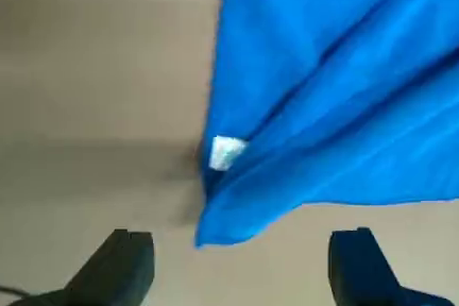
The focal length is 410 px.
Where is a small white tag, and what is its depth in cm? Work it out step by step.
Position in the image: (226, 152)
Endpoints: (209, 151), (238, 156)
Size in pixels = √((238 − 209)² + (156 − 151)²) = 29 px
Actual size ≈ 1.9 cm
Depth = focal length × actual size / size in pixels = 410 × 1.9 / 29 = 26.9 cm
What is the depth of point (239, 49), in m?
0.243
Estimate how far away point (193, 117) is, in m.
0.253
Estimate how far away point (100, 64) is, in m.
0.220
